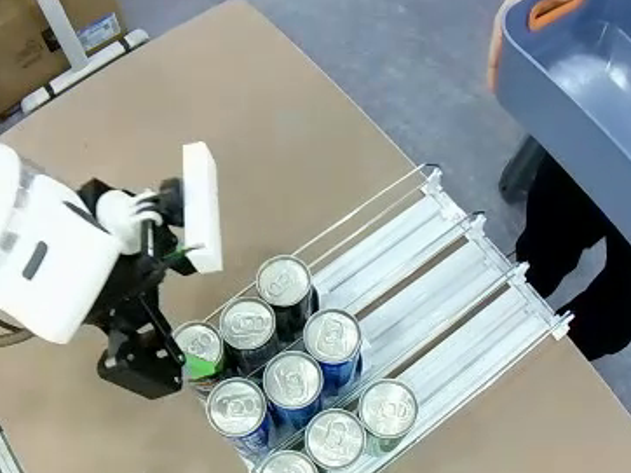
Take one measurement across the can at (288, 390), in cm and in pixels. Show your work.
Physical size ≈ 4.7 cm
Opposite edges: (265, 390), (321, 390)
Apparent size = 321 - 265 = 56 px
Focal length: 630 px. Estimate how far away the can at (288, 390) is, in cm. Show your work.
Depth = focal length * physical size / apparent size = 630 * 4.7 / 56 = 52.9 cm
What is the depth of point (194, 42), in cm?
84.6
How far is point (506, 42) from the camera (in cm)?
47.6
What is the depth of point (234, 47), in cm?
83.9
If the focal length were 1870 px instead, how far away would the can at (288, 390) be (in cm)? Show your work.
Depth = focal length * physical size / apparent size = 1870 * 4.7 / 56 = 156.9 cm
